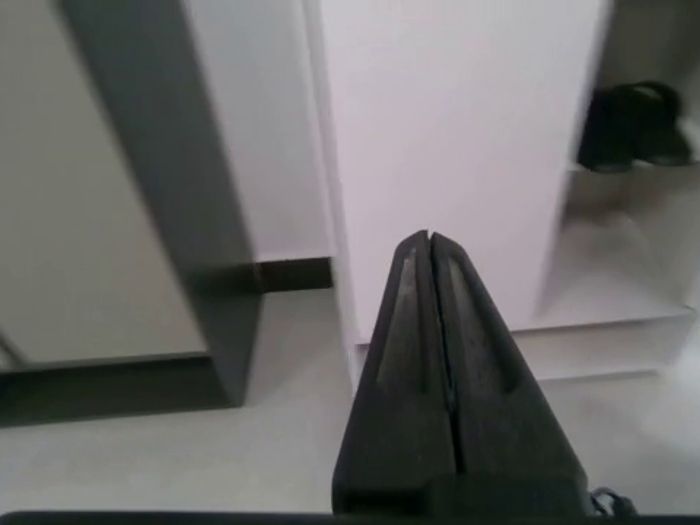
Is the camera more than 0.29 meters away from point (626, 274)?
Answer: Yes
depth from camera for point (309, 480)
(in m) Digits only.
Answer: 0.54
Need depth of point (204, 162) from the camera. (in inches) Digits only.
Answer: 22
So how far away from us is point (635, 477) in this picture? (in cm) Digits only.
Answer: 51
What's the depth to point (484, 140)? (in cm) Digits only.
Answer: 39
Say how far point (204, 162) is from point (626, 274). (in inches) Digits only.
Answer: 21
